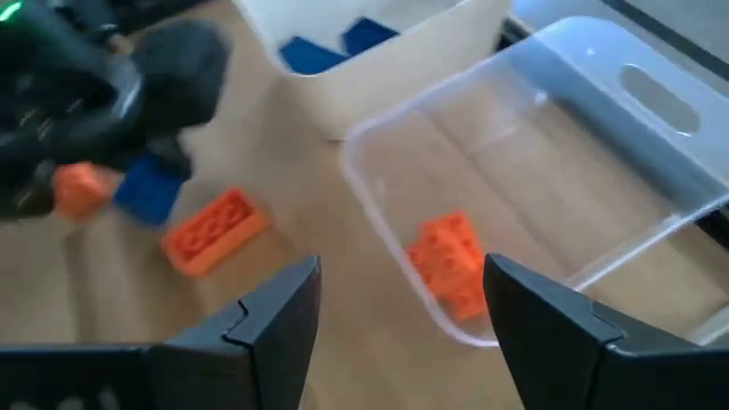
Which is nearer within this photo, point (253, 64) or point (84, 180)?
point (84, 180)

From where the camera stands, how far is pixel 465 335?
234 millimetres

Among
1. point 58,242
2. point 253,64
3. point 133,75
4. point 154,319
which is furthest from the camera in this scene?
point 253,64

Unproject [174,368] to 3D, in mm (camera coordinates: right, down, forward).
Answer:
(-21, 17, 39)

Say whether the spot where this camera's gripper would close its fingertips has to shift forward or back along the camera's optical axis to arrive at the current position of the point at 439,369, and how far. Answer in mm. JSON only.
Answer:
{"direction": "forward", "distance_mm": 118}

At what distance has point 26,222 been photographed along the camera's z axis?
307 millimetres

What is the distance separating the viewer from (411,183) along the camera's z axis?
0.29 metres

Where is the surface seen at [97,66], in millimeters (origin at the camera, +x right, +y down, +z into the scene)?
(-145, -73, 193)

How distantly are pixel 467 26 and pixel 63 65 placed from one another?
258 millimetres

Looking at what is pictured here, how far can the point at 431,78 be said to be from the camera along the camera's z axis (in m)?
0.31

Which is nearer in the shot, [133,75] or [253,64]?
[133,75]

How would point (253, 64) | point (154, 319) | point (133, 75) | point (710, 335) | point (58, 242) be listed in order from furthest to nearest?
point (253, 64)
point (58, 242)
point (154, 319)
point (710, 335)
point (133, 75)

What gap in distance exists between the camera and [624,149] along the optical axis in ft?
0.90

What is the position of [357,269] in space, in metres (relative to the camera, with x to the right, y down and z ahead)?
(-0.011, 0.045, 0.262)

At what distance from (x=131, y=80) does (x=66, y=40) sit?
35mm

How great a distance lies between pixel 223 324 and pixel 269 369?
0.038 feet

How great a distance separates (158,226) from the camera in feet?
0.96

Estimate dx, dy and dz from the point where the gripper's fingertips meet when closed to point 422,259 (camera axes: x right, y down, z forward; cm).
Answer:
(2.1, 1.6, 12.9)

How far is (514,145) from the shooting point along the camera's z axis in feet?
0.97

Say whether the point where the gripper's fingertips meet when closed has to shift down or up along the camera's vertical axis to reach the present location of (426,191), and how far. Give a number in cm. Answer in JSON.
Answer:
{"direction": "up", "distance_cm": 2.9}

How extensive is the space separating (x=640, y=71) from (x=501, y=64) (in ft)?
0.39

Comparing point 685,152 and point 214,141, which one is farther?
point 214,141

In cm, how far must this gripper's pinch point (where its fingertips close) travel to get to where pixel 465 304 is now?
13.1

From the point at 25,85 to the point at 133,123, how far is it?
0.05m

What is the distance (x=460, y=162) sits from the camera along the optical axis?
11.55 inches

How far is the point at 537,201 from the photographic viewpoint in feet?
0.89

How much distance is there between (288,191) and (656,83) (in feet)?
0.87
